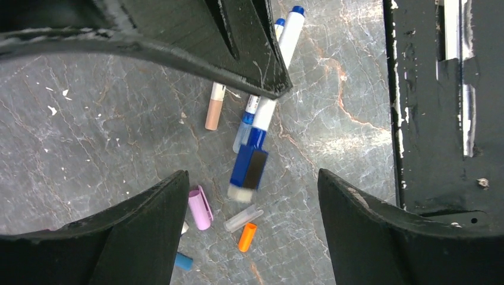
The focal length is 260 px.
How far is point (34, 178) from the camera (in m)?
0.289
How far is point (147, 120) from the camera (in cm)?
27.0
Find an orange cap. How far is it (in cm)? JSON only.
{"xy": [249, 230], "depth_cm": 27.7}
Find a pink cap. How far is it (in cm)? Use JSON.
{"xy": [198, 203], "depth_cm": 26.2}
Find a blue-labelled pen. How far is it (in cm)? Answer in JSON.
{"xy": [252, 157], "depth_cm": 13.4}
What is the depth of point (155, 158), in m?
0.277
